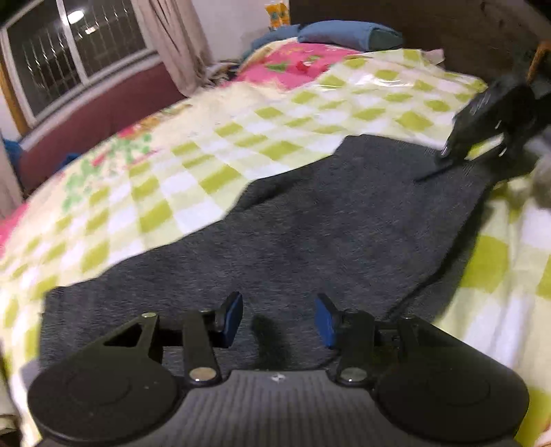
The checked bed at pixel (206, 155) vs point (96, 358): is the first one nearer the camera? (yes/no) No
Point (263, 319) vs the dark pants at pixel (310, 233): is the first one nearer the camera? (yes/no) Yes
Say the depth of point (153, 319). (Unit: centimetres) About 8.9 cm
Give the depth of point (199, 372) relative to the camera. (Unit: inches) About 2.4 in
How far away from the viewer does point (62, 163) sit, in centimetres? About 123.5 cm
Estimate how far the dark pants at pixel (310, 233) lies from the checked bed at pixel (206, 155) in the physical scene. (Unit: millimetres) About 337 mm
